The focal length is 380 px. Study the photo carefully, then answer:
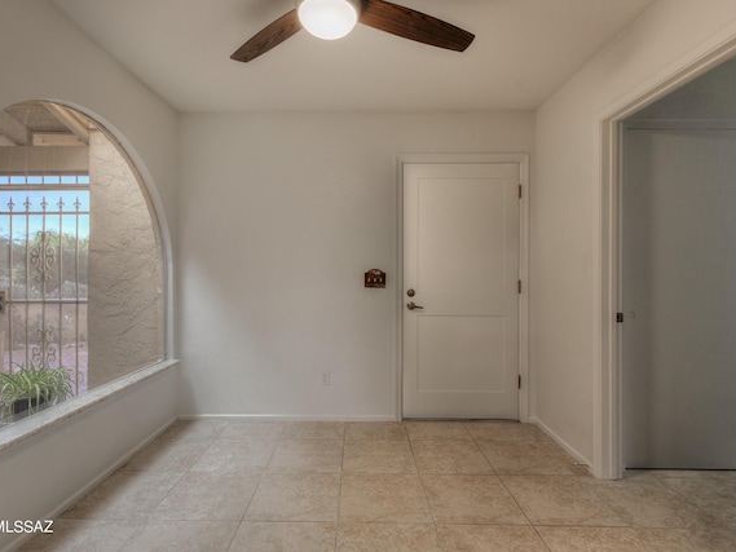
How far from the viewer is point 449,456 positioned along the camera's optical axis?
242 cm

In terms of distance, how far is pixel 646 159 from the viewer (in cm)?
225

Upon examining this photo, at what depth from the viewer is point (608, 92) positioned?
214cm

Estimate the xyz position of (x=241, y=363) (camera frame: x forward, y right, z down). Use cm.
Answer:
(293, -98, 68)

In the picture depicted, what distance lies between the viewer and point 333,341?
9.69ft

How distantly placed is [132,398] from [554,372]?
2.79m

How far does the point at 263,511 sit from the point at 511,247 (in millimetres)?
2392

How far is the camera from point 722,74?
2.26 metres

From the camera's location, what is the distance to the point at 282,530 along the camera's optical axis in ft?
5.58

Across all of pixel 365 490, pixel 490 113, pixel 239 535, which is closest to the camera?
pixel 239 535

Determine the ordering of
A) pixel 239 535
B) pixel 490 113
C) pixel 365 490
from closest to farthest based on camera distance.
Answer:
pixel 239 535 < pixel 365 490 < pixel 490 113

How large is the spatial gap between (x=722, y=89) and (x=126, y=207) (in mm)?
3797

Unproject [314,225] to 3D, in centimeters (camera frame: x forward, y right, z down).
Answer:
(294, -41, -39)

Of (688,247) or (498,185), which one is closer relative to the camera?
(688,247)

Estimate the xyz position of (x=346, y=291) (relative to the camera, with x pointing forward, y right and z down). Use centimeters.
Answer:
(295, -17, 12)

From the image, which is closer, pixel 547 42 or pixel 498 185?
pixel 547 42

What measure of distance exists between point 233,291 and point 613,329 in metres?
2.52

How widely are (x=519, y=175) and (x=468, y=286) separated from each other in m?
0.93

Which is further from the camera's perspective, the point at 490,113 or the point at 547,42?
the point at 490,113

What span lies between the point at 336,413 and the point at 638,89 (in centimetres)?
271

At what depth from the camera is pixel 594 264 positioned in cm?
222

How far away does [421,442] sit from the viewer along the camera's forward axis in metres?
2.61

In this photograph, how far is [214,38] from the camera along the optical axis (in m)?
2.01
